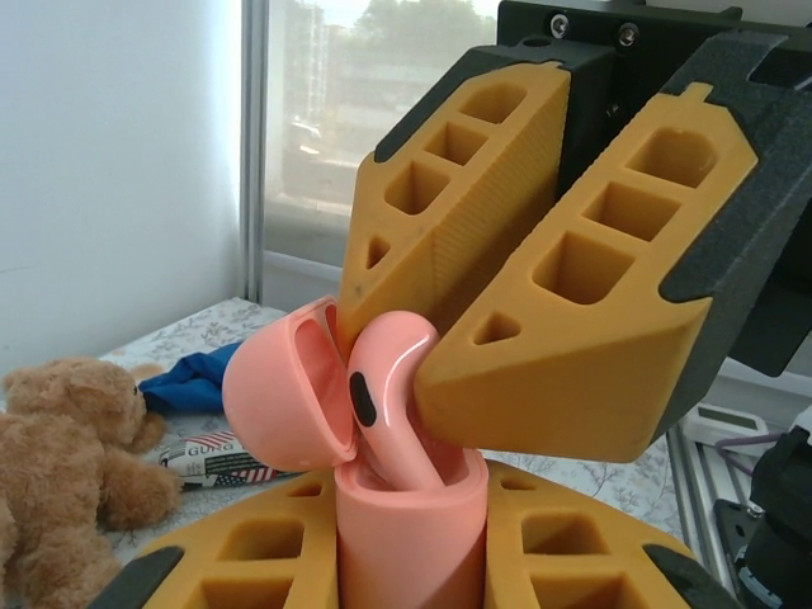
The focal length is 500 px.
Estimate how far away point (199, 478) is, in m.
0.449
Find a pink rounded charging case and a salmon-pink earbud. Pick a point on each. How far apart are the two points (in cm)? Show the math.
Pink rounded charging case: pixel (286, 392), depth ≈ 6.3 cm
Salmon-pink earbud: pixel (393, 345), depth ≈ 7.4 cm
Gap in the image plane ≈ 1.4 cm
Depth gap = 7.4 - 6.3 = 1.1 cm
Distance = √(gap in the image plane² + depth gap²) = √(1.4² + 1.1²) = 1.8 cm
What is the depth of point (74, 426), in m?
0.407
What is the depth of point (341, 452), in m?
0.068
